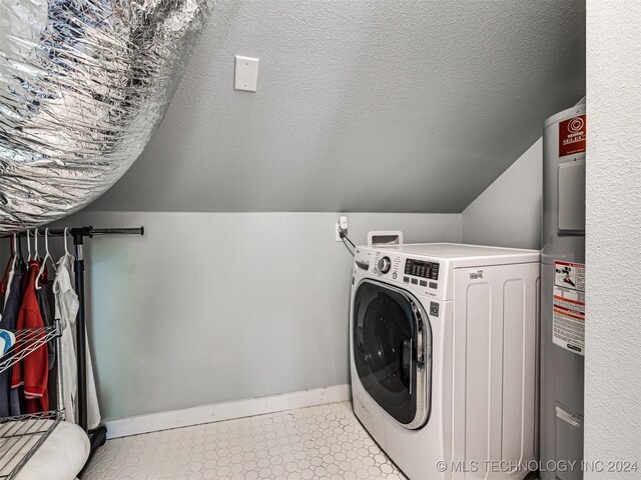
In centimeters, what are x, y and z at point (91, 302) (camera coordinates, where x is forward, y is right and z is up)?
(147, -113, -31)

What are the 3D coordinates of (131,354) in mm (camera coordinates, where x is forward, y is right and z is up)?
(1536, -970, -589)

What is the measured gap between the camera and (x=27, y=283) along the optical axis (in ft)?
3.87

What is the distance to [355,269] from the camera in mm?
1607

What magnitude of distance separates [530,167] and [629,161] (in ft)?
3.76

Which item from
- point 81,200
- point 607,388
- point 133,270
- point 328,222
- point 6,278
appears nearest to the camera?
point 607,388

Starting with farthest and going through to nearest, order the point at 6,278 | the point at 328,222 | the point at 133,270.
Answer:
the point at 328,222 > the point at 133,270 > the point at 6,278

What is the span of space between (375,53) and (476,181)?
112cm

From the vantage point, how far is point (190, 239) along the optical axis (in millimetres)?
1593

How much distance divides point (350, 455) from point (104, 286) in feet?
4.71

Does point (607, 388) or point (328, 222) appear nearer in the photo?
point (607, 388)

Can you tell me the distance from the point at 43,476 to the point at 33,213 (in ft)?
2.64

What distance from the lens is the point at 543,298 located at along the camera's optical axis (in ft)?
3.66

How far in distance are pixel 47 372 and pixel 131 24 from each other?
131cm

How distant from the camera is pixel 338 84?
111cm

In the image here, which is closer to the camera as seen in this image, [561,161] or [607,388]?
[607,388]

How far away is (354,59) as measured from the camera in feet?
3.41

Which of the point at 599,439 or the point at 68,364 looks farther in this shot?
the point at 68,364

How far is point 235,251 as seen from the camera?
5.46 ft

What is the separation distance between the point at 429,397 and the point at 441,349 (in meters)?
0.20

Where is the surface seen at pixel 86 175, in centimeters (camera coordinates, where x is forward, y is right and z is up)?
(83, -65, 18)

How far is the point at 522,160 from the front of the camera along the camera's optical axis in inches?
64.8

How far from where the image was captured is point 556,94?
1.33 meters
